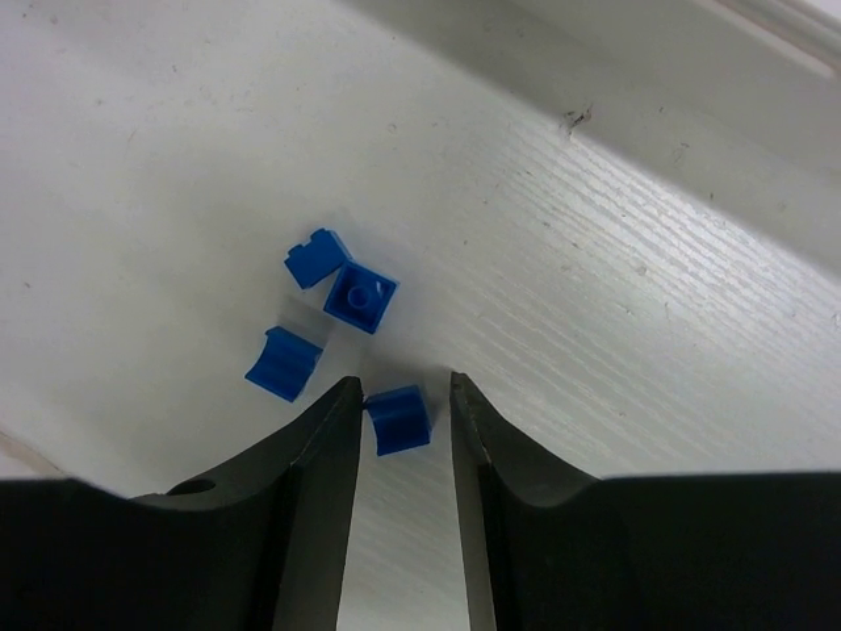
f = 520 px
Tell me how wide the blue brick is.
About 1.6 cm.
What's the depth to the blue brick?
About 14.7 cm.
